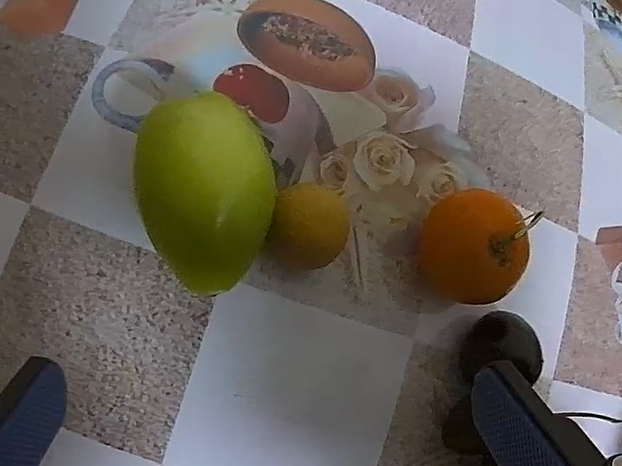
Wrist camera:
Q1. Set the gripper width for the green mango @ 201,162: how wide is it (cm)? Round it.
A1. 4 centimetres wide.

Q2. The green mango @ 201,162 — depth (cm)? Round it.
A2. Estimated at 12 centimetres.

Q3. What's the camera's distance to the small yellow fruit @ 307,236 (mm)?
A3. Depth: 136 millimetres.

